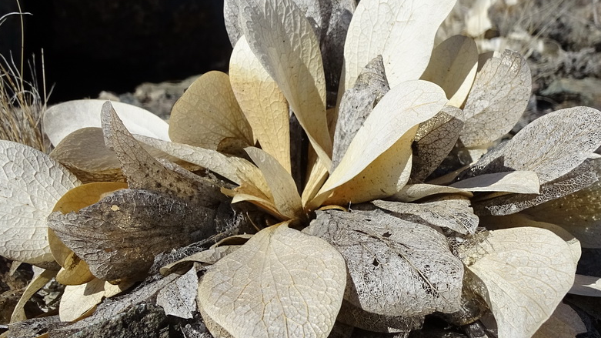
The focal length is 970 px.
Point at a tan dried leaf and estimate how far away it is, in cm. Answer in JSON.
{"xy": [130, 231], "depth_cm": 32.4}
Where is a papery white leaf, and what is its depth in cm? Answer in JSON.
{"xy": [288, 59], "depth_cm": 34.8}
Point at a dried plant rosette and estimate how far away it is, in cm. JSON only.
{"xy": [338, 192], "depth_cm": 34.2}
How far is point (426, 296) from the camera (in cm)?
28.9
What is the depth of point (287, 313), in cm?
28.0
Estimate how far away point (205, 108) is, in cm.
36.3
